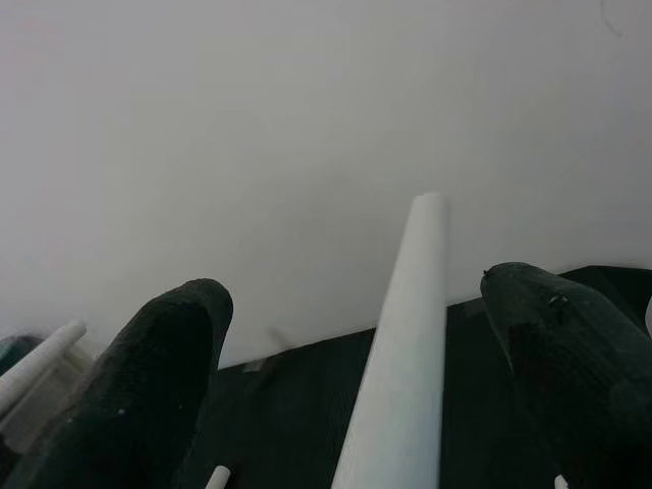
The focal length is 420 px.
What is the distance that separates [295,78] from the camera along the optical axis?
519 mm

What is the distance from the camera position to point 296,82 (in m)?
0.521

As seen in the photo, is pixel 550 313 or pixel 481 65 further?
pixel 481 65

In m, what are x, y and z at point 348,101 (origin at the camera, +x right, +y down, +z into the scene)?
(0.024, -0.185, 0.528)

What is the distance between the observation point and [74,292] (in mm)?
805

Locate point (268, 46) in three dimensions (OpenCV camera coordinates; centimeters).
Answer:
(-7.5, -24.3, 50.0)

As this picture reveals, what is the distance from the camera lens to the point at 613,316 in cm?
6.8

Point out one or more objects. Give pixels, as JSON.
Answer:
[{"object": "white leg", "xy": [408, 346]}]

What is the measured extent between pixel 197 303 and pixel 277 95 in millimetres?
496

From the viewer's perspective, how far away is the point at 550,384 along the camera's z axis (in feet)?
0.230

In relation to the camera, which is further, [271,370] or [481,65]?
[271,370]

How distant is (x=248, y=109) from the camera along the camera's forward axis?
21.55 inches

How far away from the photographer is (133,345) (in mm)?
68

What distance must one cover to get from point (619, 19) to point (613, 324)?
1.741 feet

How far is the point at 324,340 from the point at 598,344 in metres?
0.751

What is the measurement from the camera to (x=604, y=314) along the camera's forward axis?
0.223 feet

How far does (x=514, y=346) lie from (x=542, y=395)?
0.47 inches

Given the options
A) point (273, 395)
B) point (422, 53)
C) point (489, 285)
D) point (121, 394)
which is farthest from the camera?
point (273, 395)
